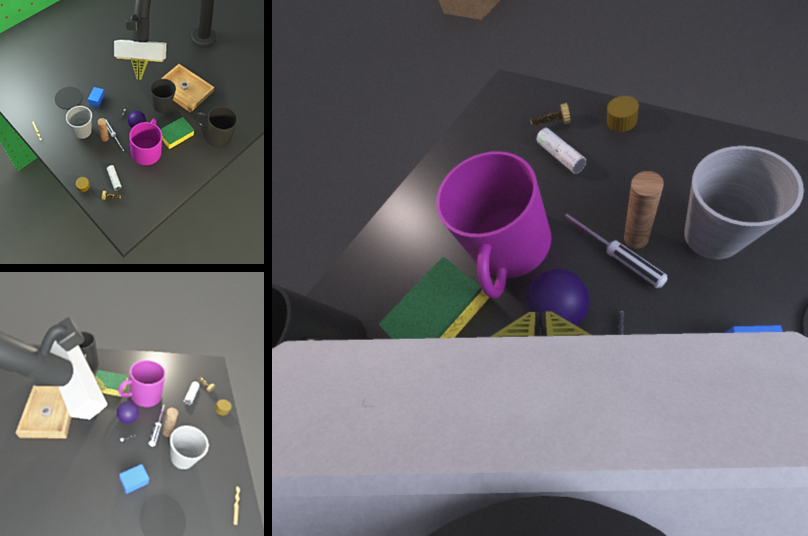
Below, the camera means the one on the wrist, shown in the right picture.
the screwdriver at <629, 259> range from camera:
30.4 centimetres
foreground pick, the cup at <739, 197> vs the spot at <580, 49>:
The cup at <739, 197>
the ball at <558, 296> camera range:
25.8 centimetres
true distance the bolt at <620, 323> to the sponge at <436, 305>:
17.5 centimetres
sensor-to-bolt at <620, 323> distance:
28.9 centimetres
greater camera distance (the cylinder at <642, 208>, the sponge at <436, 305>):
The sponge
